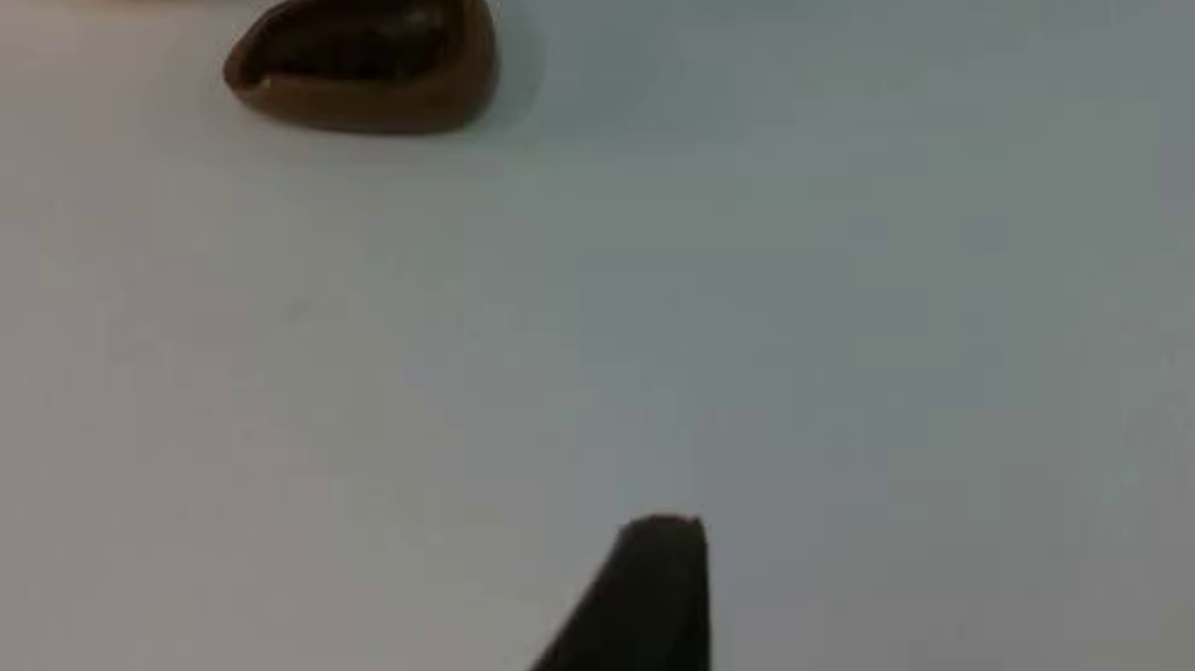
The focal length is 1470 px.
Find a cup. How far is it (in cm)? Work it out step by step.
Pixel: (365, 47)
Endpoints: (232, 45), (496, 45)
Size in the image = 496 - 232 = 264 px
Actual size ≈ 9.2 cm
Distance from the camera = focal length · actual size / size in the image = 1470 · 9.2 / 264 = 51.2 cm
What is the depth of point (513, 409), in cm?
45.6
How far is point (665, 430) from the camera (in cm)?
45.0
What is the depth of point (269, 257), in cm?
49.7
